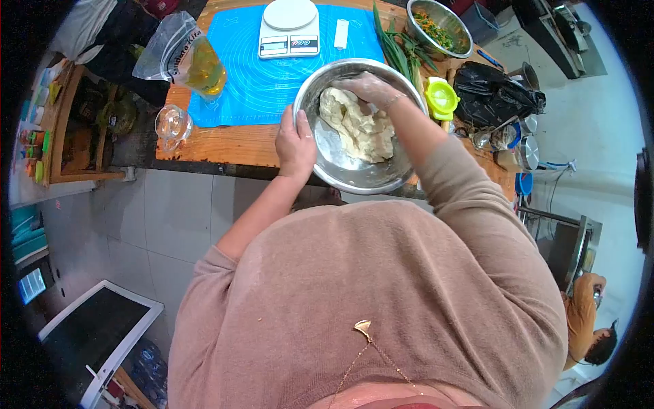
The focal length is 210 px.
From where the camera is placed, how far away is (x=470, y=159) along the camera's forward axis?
25.1 cm

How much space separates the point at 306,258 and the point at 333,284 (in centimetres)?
3.8

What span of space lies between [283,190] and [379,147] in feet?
0.79

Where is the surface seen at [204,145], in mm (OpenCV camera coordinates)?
(-299, -130, 417)

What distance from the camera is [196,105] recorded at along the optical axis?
0.40 m

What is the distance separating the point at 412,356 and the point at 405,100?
0.35 m

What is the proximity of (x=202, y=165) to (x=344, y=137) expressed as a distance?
2.909 ft

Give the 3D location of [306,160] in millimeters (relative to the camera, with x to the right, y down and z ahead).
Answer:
(-38, -63, 324)

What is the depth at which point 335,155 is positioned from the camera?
0.47m

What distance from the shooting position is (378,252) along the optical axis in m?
0.21

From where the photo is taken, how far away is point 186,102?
384 mm

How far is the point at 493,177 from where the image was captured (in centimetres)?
55.4

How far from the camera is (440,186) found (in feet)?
0.88

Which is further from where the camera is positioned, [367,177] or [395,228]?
[367,177]

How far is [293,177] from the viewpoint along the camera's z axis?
0.32 metres

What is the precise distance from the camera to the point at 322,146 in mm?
464

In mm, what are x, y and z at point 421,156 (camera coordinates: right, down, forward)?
(136, -66, 289)

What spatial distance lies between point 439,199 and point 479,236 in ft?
0.34

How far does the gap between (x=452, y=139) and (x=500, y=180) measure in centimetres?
50.2
